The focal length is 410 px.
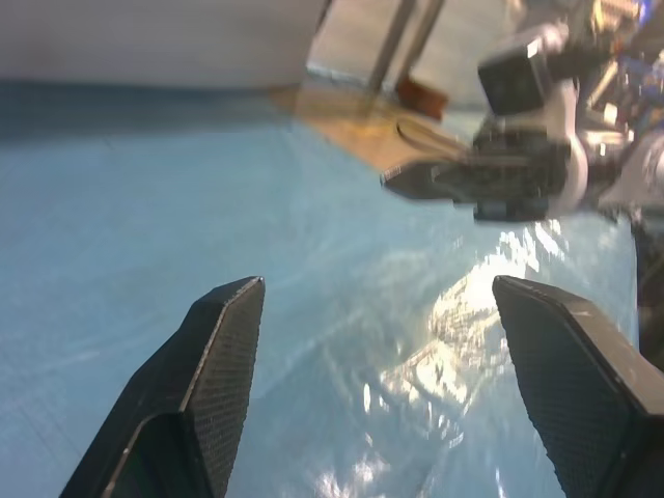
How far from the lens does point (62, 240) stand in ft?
0.954

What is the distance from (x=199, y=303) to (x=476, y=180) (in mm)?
207

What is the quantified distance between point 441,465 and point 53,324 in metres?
0.246

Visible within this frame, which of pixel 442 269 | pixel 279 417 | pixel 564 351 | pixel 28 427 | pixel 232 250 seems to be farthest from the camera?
pixel 442 269

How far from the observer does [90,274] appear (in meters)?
0.274

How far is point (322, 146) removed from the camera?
626 millimetres

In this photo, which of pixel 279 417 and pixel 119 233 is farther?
pixel 119 233

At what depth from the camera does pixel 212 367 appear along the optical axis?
0.070 meters

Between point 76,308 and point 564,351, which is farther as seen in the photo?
point 76,308

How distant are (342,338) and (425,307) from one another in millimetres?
105

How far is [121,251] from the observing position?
30.1 centimetres

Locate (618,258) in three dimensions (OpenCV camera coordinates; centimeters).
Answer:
(48.7, 1.0, 68.3)

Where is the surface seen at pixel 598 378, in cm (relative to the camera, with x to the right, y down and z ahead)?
(4.3, 2.1, 6.6)

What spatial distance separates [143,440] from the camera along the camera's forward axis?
0.058 m

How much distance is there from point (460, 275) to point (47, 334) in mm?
372

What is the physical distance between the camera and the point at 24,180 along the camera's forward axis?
13.02 inches

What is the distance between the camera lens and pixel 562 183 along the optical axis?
24.5 cm

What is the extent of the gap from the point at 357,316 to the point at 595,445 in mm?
268

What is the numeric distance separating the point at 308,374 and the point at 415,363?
0.089 m

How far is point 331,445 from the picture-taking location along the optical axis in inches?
9.12

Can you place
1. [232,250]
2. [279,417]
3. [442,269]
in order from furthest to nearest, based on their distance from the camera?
[442,269] > [232,250] > [279,417]

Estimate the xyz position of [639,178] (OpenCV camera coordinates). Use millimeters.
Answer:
(219, -53, 285)

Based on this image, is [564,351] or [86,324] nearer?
[564,351]
